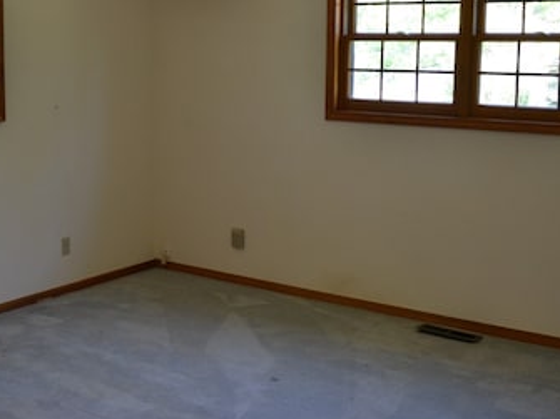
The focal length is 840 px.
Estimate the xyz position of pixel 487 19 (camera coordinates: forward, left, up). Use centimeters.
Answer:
(486, -117, 108)

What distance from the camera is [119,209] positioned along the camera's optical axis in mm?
5903

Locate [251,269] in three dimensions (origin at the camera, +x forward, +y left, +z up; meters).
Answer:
(5.82, 0.20, -0.41)

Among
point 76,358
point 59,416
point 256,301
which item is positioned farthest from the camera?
point 256,301

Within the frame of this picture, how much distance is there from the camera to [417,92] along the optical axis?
5.13m

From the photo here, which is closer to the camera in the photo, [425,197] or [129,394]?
[129,394]

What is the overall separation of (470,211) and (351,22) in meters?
1.37

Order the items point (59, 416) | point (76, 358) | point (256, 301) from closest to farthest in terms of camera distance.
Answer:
point (59, 416) → point (76, 358) → point (256, 301)

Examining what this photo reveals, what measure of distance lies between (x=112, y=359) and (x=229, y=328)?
820mm

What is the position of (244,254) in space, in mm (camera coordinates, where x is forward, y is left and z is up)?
(5838, 246, -311)

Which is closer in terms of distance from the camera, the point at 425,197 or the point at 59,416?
the point at 59,416

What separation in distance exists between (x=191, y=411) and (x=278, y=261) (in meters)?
2.00

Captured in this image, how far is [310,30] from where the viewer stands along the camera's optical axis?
531 centimetres

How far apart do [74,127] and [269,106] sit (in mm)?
1305

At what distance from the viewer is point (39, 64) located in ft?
16.8

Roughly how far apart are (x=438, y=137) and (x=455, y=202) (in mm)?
392

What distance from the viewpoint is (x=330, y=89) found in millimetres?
5282

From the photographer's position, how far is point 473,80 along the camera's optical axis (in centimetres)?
492

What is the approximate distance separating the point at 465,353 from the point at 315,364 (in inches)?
33.5

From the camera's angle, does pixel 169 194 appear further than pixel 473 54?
Yes

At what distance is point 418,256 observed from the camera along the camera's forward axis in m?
5.19

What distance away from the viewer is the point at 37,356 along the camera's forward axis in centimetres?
438

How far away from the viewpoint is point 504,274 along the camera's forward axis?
194 inches
